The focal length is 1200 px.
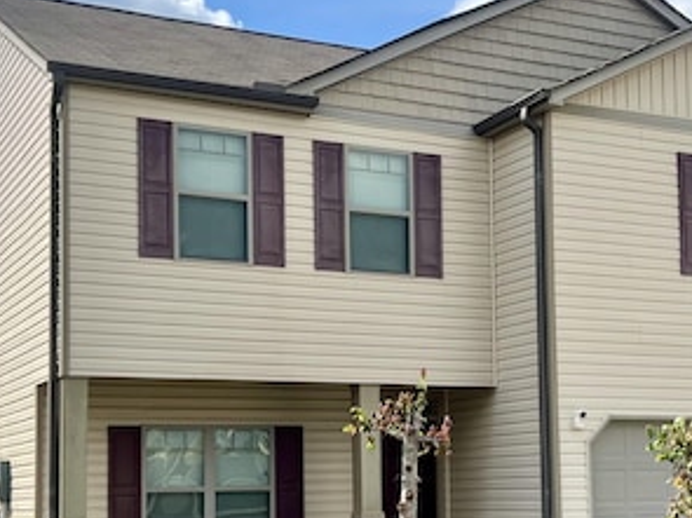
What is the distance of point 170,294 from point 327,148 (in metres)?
2.46

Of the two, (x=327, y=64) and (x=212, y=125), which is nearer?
(x=212, y=125)

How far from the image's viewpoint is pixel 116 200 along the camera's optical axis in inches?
484

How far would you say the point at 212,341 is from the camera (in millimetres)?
12504

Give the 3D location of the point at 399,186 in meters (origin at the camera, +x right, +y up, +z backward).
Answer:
(0.62, 0.82, -13.82)

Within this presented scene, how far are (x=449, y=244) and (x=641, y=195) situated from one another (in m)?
2.27

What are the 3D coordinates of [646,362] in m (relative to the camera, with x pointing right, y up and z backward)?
(3.38, -1.15, -13.31)

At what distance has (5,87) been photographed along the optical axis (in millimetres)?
15027

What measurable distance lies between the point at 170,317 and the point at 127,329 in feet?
1.48

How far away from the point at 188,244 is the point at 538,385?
159 inches

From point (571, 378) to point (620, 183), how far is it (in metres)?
2.38

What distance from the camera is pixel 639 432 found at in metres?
13.3

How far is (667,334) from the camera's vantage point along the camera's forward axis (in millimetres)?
13500

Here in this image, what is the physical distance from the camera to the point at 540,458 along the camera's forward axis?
500 inches

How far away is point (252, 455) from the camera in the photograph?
13.7 metres

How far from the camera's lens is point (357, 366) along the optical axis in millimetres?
13119

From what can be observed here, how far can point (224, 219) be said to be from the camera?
1284cm

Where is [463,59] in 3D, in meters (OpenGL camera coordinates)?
(1.41, 2.36, -14.56)

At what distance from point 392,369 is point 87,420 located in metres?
3.31

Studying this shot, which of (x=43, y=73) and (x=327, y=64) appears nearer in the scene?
(x=43, y=73)
